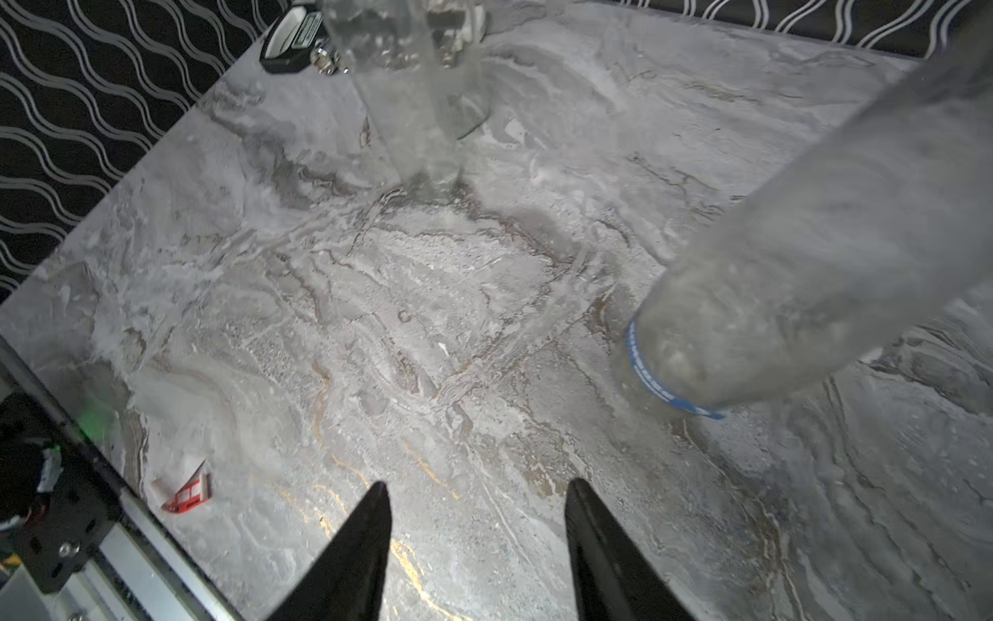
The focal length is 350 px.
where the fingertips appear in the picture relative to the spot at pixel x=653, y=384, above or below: below
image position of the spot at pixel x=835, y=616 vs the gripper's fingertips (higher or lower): lower
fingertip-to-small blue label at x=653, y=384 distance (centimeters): 14.8
